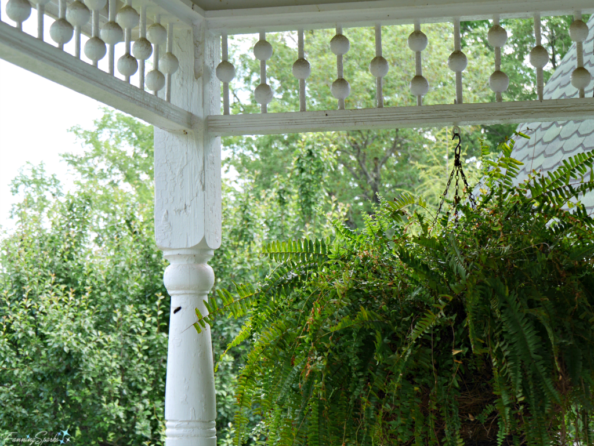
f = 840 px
The camera sees the metal hanging chain at a depth of 2.0 metres.
